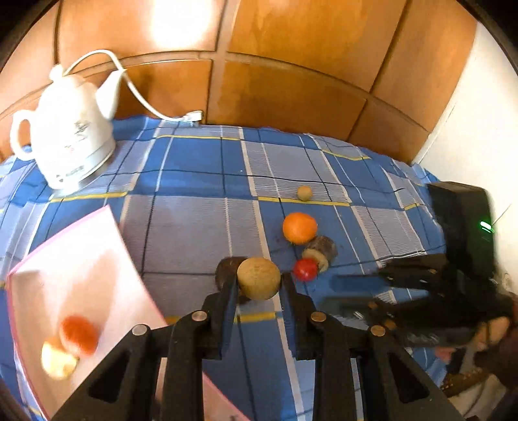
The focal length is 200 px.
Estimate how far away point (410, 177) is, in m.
0.497
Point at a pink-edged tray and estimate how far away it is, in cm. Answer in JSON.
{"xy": [101, 268], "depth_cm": 15.9}
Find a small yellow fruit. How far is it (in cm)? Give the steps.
Pixel: (258, 274)
Opposite edges: (237, 278), (280, 278)
Size in pixels = 280 − 237 = 43 px
Real size ≈ 2.5 cm
Depth = focal length × real size / size in pixels = 200 × 2.5 / 43 = 11.6 cm
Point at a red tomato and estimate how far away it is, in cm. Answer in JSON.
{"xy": [306, 268], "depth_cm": 20.1}
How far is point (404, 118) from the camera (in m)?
0.431
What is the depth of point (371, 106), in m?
0.405
